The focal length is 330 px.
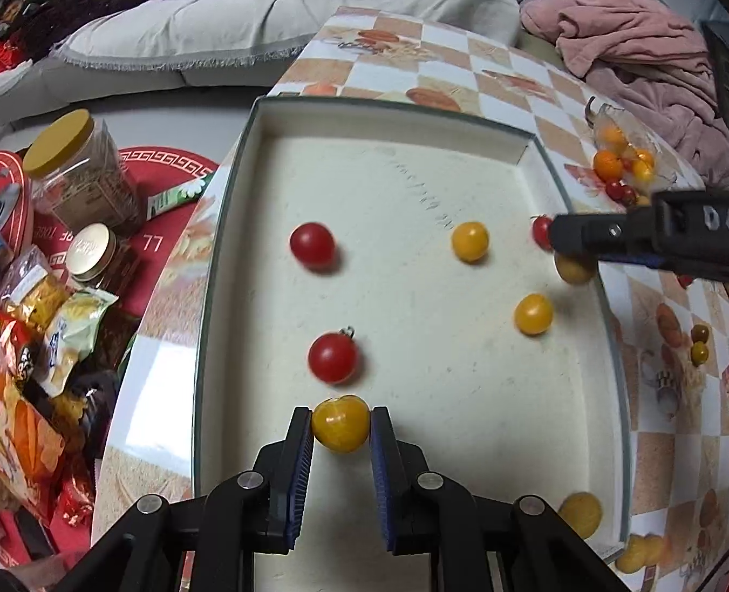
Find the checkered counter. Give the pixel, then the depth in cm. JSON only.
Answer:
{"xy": [500, 70], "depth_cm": 34.2}

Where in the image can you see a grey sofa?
[208, 34]

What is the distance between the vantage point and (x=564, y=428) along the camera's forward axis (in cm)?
15.5

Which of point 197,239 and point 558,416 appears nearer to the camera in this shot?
point 558,416

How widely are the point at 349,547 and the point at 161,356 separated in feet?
0.433

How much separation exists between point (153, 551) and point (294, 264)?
0.147 metres

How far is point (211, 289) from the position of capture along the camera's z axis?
0.422 feet

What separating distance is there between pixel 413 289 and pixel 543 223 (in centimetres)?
10.9

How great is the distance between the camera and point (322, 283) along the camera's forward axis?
169 mm

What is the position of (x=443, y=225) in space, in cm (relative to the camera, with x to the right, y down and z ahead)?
(4.8, -4.4, 19.7)

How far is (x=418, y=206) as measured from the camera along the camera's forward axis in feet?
0.660

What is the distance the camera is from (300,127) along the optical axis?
0.213 metres

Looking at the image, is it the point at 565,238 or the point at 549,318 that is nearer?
the point at 565,238

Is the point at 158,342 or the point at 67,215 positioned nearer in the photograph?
the point at 158,342

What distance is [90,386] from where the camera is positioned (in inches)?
9.02

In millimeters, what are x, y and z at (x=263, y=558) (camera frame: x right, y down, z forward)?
(-44, 116, 109)

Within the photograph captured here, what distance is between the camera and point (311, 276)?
17.0 cm

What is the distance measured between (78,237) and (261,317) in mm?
340

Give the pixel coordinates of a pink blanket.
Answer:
(634,45)

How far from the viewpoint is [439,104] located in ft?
0.886
